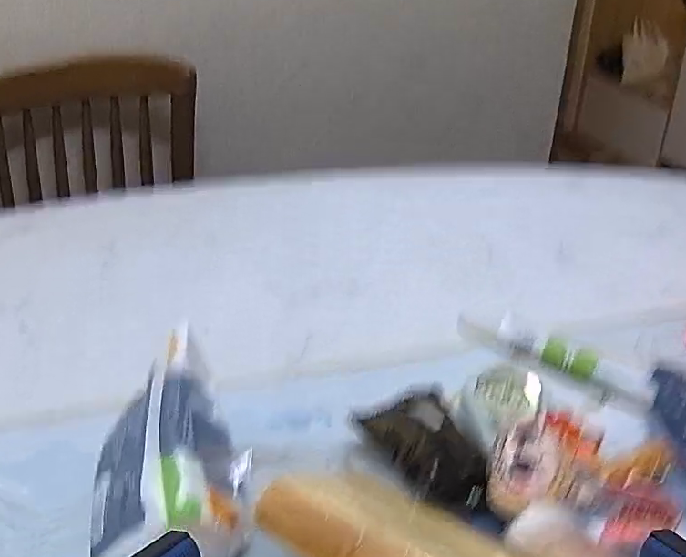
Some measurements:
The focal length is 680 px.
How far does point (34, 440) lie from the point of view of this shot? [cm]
35.2 centimetres
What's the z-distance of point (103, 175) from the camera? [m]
1.203 metres
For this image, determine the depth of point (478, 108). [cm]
145.3 centimetres
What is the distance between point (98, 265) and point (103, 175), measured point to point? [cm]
74.8 centimetres
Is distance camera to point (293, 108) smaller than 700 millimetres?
No
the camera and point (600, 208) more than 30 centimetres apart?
Yes
